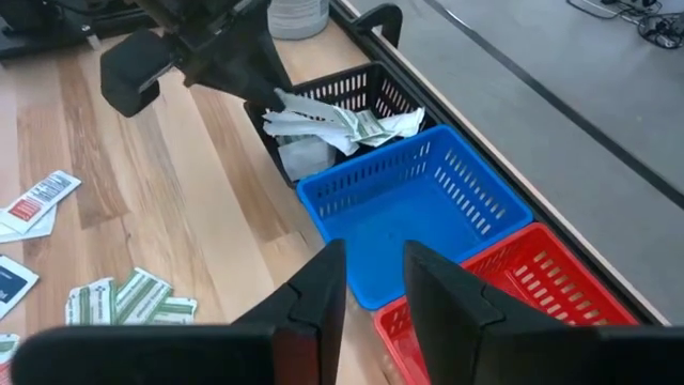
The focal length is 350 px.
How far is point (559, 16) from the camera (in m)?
2.31
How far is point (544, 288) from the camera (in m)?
0.27
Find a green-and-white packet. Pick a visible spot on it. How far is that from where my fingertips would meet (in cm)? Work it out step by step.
Where the fingertips would meet: at (375, 252), depth ≈ 10.9 cm
Green-and-white packet: at (89, 309), depth ≈ 26.2 cm
Ahead = object depth - fingertip depth = 26.2 - 10.9 = 15.3 cm
Right of the fingertips ≈ -20.3 cm
Down from the fingertips ≈ 7.0 cm
Total distance = √(ahead² + right² + down²) = √(15.3² + (-20.3)² + 7.0²) = 26.4 cm
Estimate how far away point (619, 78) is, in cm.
195.6
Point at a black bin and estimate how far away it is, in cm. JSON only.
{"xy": [361, 89], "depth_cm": 37.8}
